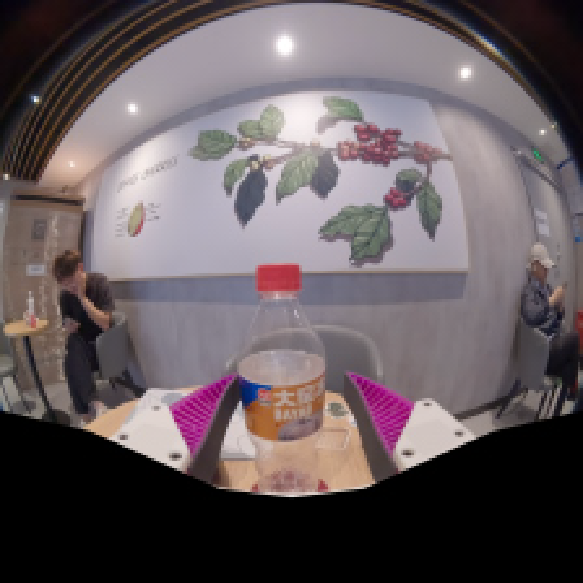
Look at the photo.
pixel x=300, y=110 z distance from camera (cm)	108.8
estimated depth of pixel x=448, y=173 (cm)	96.8
camera-nearest of pixel x=342, y=188 and pixel x=287, y=448	pixel x=287, y=448
pixel x=376, y=376 to pixel x=448, y=173 straight line (cm)	121.6
nearer to lens (pixel x=391, y=381 / pixel x=134, y=389)	pixel x=391, y=381
